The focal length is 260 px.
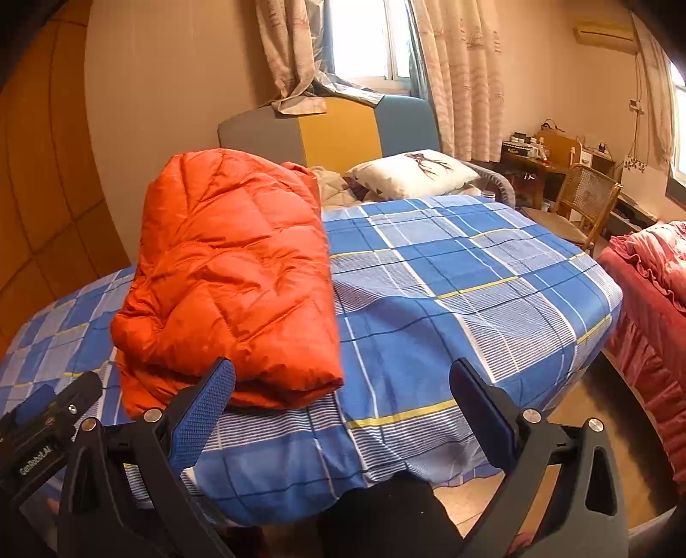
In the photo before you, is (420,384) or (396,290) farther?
(396,290)

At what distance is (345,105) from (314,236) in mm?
1115

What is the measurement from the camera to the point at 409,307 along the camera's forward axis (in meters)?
0.332

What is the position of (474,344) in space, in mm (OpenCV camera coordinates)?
(157, 66, 281)

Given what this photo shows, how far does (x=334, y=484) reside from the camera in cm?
19.4

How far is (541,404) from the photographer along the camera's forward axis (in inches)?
9.89

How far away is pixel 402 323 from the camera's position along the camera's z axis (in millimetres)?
320

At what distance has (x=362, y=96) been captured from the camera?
1055 mm

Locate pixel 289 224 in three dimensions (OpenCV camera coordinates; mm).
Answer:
(-57, -69, 272)

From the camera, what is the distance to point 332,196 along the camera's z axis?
1.031 meters

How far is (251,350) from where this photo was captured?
0.190m

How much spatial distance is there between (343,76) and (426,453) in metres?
1.694

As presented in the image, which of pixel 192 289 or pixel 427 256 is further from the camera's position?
pixel 427 256

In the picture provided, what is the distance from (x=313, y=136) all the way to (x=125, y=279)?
0.976m

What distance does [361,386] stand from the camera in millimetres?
258

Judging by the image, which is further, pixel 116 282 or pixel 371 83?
pixel 371 83

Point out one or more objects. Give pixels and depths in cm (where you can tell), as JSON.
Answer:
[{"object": "red ruffled cover", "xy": [651, 292]}, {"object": "curtained window", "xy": [368, 38]}, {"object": "bed", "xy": [471, 292], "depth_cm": 35.2}, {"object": "jacket", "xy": [231, 274], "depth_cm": 20.8}, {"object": "white pillow", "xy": [416, 171], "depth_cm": 91.5}, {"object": "wicker chair", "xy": [588, 198]}]

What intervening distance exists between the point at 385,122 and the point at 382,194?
539mm
